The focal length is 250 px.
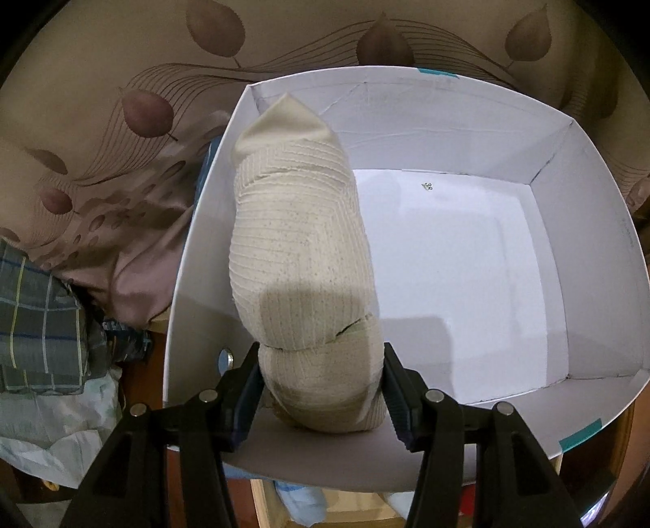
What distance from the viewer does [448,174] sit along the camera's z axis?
0.727ft

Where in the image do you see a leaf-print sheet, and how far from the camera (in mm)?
(122, 163), 234 mm

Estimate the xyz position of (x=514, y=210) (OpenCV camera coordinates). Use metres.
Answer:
(0.203, -0.070, 0.196)

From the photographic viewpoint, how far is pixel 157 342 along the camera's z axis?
0.697 m

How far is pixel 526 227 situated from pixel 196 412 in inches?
11.66

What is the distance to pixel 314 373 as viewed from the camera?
87mm

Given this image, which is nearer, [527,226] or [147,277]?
[527,226]

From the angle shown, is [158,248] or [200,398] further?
[158,248]

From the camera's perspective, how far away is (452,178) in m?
0.219

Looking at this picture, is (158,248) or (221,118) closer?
(221,118)

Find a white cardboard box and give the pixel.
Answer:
[467,264]

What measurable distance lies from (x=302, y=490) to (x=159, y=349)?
697 millimetres

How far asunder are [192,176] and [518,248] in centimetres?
44.6

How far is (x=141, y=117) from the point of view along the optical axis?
19.6 centimetres

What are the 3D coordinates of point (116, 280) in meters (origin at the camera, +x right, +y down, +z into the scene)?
(-0.484, 0.004, 0.452)

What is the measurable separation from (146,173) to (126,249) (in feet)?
0.919

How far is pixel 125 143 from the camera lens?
0.695 feet

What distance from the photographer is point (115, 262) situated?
1.536 ft

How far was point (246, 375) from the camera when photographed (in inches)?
3.54
